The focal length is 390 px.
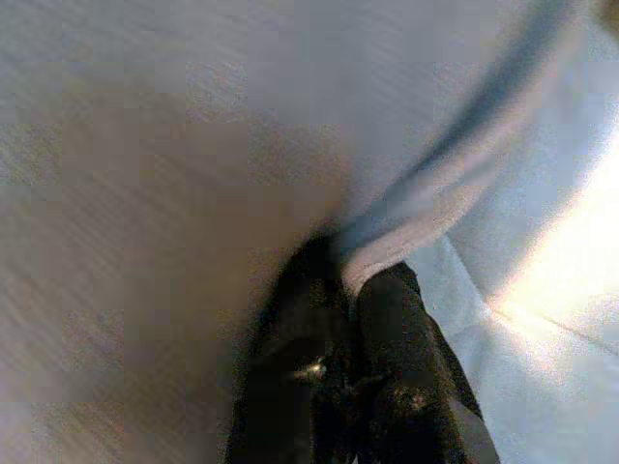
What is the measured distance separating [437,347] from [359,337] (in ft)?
0.042

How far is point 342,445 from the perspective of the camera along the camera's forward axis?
6.0 centimetres

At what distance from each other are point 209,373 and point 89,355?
19mm

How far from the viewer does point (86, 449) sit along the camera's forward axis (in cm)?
6.2

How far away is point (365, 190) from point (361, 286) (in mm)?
18

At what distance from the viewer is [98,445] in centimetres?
6.2

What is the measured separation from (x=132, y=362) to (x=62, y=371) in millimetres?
11

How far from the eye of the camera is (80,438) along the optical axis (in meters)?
0.062

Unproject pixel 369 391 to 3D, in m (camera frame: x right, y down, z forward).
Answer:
(0.009, 0.025, 0.060)

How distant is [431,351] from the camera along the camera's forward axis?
2.46 inches

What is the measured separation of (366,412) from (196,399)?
27 millimetres

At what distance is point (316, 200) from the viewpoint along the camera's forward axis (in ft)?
0.240

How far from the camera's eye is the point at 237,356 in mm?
65

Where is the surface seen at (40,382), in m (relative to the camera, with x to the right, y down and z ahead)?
(-0.043, 0.024, 0.062)

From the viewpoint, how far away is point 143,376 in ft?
0.207

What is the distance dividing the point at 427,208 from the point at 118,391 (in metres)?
0.063

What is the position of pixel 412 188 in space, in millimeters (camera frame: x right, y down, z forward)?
(20, -8, 75)

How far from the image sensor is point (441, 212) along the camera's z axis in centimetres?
7.7
